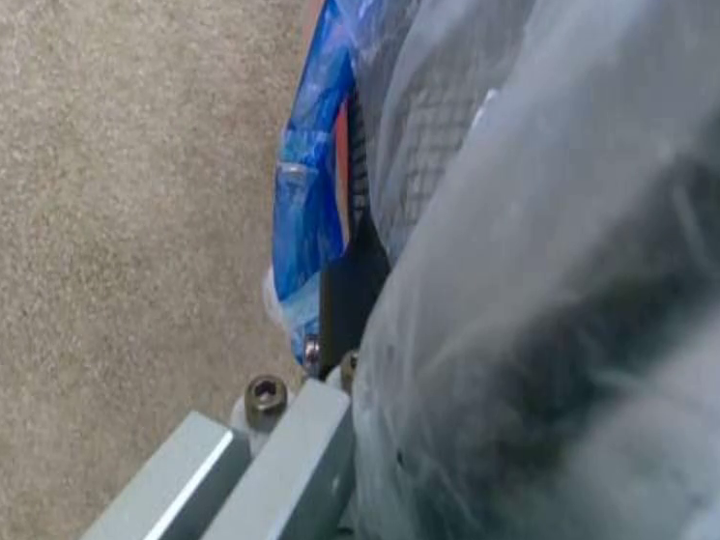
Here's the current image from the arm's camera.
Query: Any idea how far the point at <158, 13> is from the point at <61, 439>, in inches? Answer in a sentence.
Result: As the crow flies, the point at <158, 13> to the point at <61, 439> is 7.5 inches.
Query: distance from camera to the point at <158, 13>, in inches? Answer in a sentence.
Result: Relative to the camera, the point at <158, 13> sits at a depth of 10.6 inches.
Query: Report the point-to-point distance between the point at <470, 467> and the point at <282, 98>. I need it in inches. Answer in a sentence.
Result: The straight-line distance between the point at <470, 467> and the point at <282, 98> is 10.5 inches.
